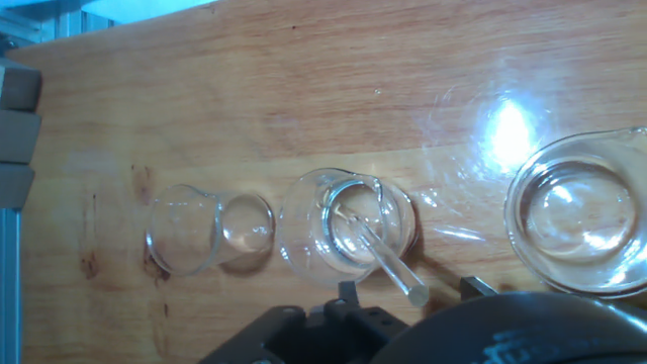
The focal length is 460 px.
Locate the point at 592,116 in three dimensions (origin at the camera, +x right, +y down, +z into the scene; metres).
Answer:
(0.192, -0.049, 0.335)

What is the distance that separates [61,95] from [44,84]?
34 millimetres

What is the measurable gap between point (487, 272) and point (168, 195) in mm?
325

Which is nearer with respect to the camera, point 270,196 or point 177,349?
point 270,196

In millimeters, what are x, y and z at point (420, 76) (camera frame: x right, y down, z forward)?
(76, -91, 385)

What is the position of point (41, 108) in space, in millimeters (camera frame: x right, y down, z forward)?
(-358, -94, 570)

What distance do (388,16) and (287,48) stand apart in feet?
0.328

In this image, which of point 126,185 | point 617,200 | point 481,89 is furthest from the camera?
point 126,185

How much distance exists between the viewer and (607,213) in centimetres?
32.9

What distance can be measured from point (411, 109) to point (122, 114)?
1.077 feet

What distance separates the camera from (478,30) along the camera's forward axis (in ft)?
1.208

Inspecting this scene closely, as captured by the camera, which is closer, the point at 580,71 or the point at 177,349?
the point at 580,71

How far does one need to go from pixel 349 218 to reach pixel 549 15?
221mm

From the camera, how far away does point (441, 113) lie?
14.85 inches

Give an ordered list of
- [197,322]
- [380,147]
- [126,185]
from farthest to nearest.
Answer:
1. [126,185]
2. [197,322]
3. [380,147]

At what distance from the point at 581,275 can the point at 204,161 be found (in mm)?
350

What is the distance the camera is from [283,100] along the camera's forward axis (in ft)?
1.429

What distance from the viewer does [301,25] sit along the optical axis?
0.430 meters

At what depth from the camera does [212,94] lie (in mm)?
468

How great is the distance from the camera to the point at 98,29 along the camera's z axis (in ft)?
1.754

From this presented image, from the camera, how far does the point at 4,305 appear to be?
588 millimetres

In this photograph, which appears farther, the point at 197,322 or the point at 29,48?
the point at 29,48

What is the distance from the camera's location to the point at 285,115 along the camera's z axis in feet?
1.424
